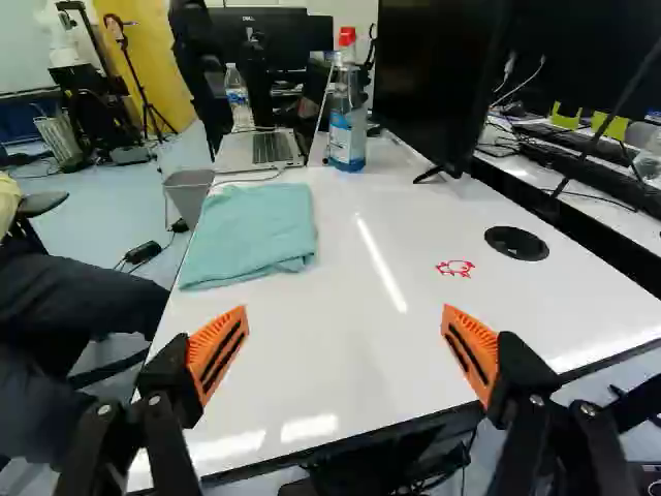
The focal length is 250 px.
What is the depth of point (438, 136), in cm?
51.0
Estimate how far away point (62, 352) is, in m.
0.547
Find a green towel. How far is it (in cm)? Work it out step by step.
Location: (253, 234)
Edges: (190, 241), (315, 223)
Size in the image = sqrt((315 - 190)^2 + (241 - 223)^2) = 126 px
Physical size: about 19.4 cm
Depth = focal length * physical size / size in the image = 250 * 19.4 / 126 = 38.5 cm
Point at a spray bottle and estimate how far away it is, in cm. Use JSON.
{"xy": [349, 113], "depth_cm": 53.4}
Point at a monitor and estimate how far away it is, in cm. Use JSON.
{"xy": [438, 82], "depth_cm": 47.9}
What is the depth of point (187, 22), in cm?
88.8
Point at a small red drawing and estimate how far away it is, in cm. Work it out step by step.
Location: (455, 270)
Edges: (437, 268), (472, 268)
Size in the image = 472 - 437 = 35 px
Physical size: about 4.8 cm
Depth = focal length * physical size / size in the image = 250 * 4.8 / 35 = 34.3 cm
